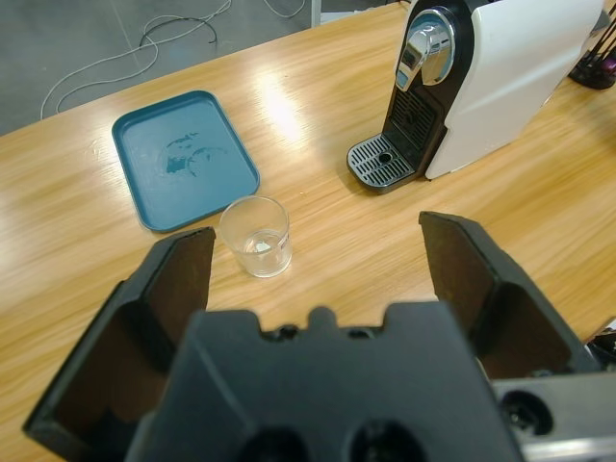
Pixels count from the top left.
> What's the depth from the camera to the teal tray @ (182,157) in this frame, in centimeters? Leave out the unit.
43.5
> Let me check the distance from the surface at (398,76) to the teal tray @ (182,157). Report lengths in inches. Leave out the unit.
12.7
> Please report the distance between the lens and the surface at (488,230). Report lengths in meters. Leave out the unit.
0.390
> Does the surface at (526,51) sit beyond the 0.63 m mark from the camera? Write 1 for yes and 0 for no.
0
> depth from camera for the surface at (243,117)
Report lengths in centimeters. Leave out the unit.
47.2
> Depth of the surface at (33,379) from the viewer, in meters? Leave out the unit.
0.311
